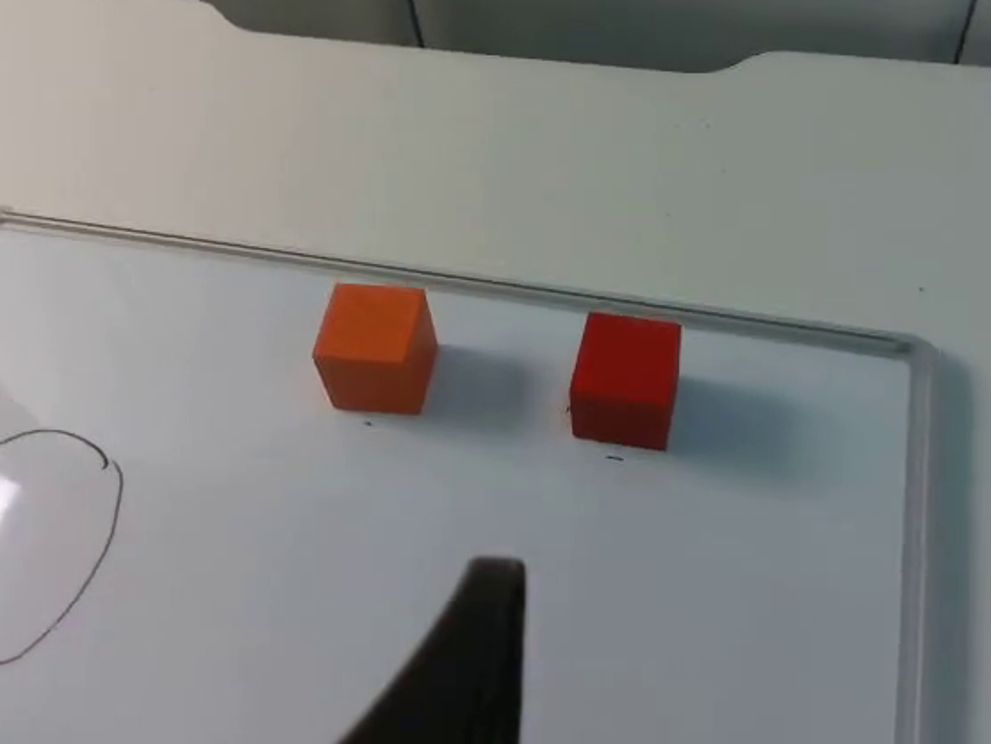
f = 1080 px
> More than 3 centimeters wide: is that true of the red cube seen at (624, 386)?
Yes.
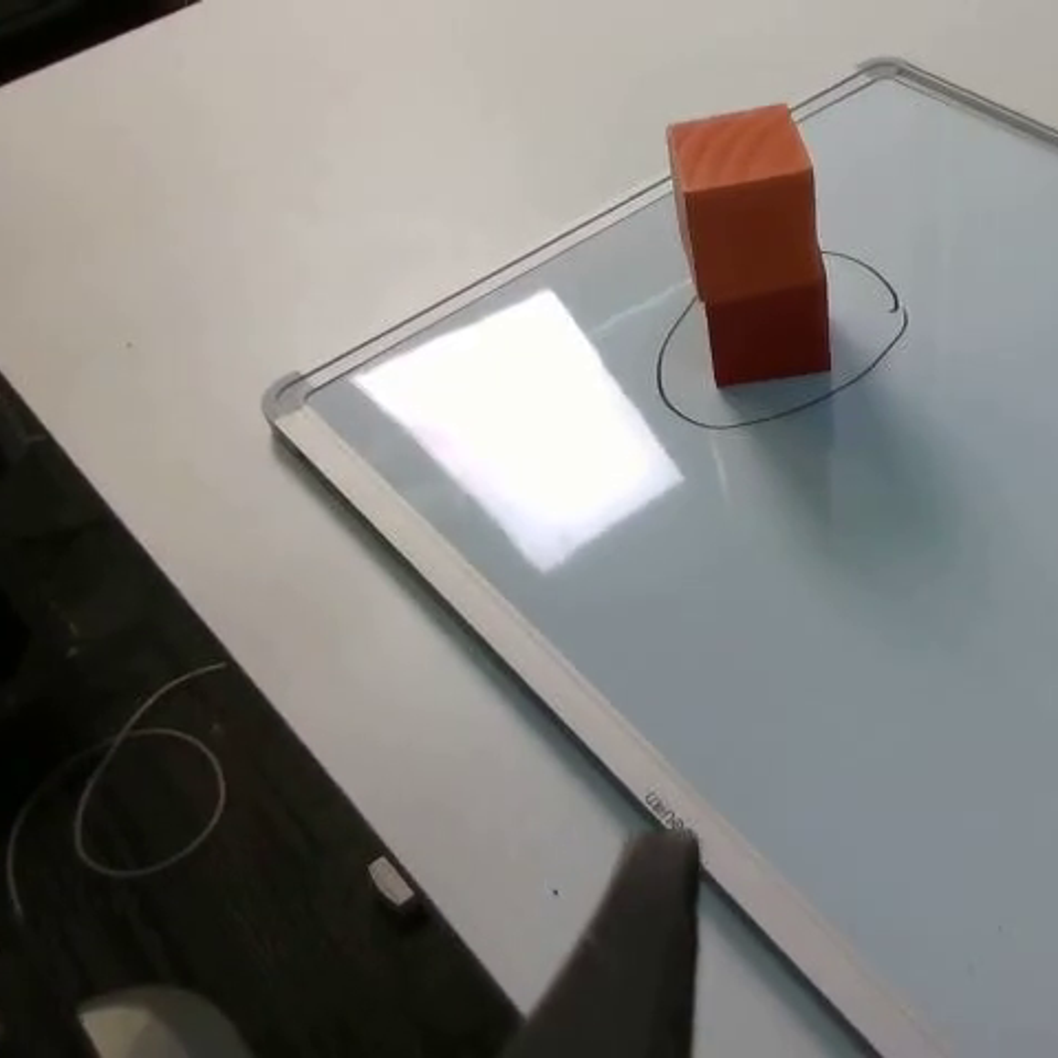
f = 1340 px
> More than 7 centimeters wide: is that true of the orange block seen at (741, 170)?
No.
